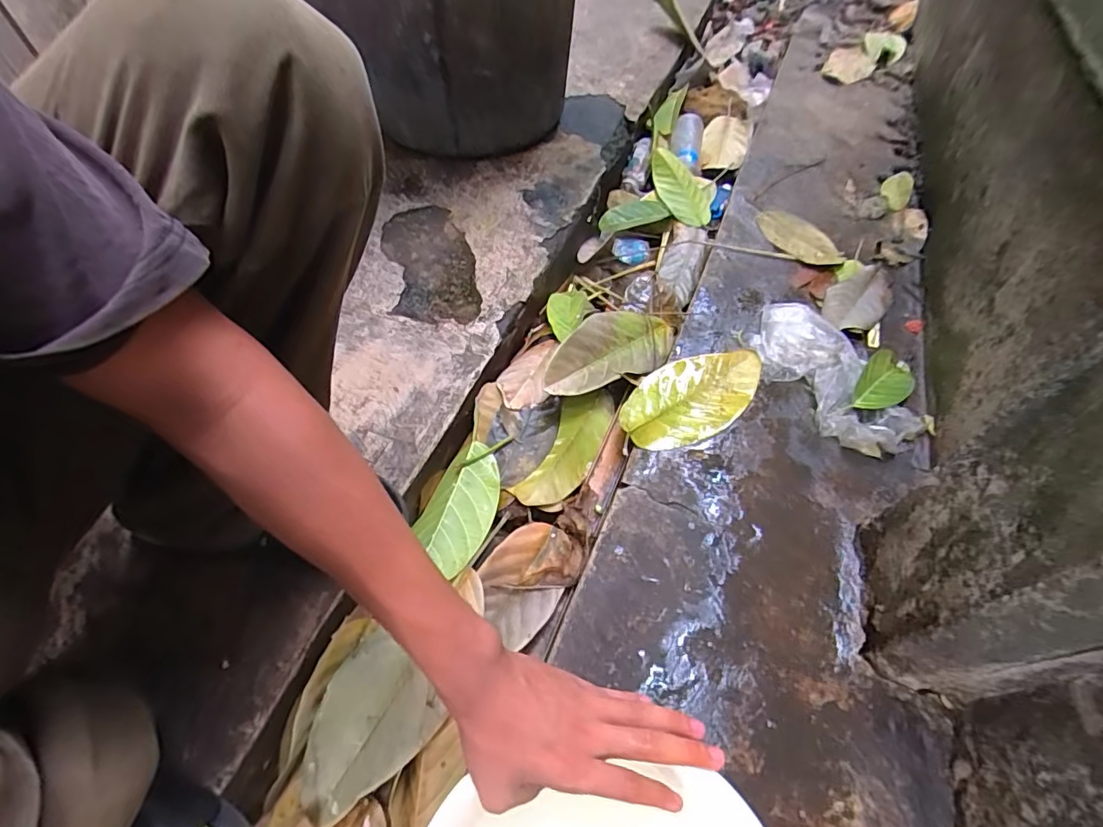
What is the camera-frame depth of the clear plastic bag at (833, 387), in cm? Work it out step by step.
Edges: (761, 313), (903, 450)
True span across the view ≈ 24.8 cm
Apparent span = √((903 - 761)² + (450 - 313)²) = 197 px
Focal length ≈ 520 px
Distance = focal length · true span / apparent span = 520 · 24.8 / 197 = 65.5 cm
